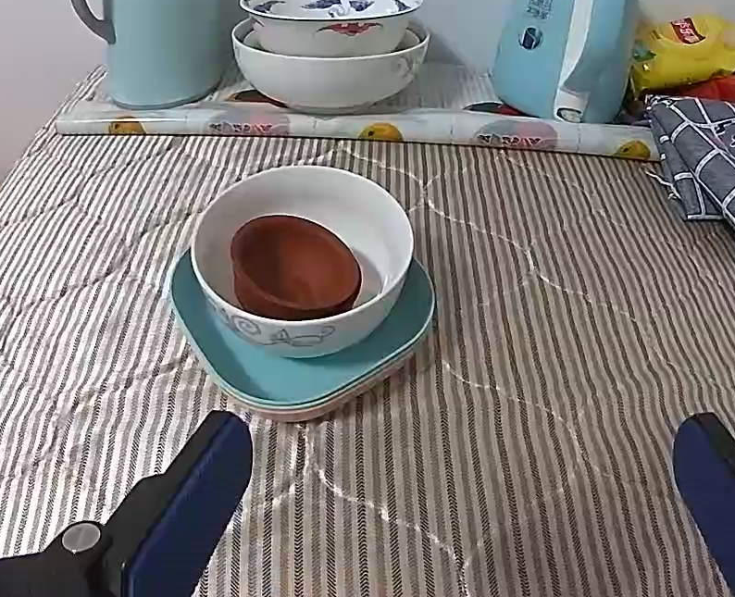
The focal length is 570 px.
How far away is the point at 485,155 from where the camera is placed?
1.667ft

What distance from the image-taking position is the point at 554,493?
0.944 feet

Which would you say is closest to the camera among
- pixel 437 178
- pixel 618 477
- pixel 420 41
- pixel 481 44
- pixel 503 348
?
pixel 618 477

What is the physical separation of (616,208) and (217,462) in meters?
0.453

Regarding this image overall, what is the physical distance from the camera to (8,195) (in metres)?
0.447

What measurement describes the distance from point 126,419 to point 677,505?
32.5 cm

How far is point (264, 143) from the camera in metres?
0.504

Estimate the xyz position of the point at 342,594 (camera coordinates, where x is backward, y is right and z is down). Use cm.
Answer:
(-25.3, -1.7, 14.5)

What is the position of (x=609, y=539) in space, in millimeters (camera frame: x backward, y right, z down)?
(-269, 126, 133)

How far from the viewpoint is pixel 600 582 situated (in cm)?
25.2

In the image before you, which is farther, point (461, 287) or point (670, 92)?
point (670, 92)

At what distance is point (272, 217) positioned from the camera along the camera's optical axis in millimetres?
325

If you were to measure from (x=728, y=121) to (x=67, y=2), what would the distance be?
782 millimetres

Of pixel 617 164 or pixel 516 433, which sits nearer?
pixel 516 433

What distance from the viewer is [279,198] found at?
0.349 m

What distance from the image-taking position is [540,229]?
17.34 inches

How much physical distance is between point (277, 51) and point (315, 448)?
1.186 feet

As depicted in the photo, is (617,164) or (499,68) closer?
(617,164)

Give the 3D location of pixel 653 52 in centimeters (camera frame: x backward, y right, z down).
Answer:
(-54.3, 31.7, -28.0)

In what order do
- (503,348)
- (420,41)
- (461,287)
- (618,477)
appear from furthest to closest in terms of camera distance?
(420,41) → (461,287) → (503,348) → (618,477)

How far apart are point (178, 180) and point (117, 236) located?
7.8cm

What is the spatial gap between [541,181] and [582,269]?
11.4 cm

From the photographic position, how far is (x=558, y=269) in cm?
40.8
